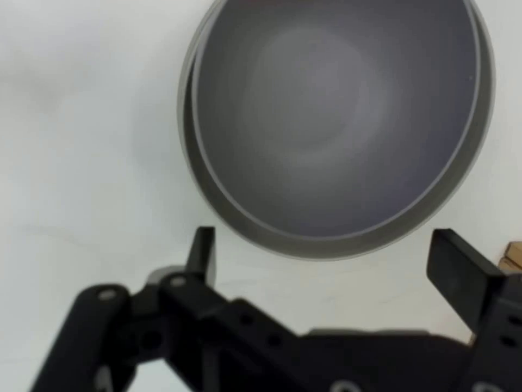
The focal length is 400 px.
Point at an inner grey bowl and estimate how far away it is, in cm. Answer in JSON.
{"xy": [333, 146], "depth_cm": 33.0}
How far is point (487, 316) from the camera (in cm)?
9.3
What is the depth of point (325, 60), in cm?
30.3
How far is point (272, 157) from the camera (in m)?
0.326
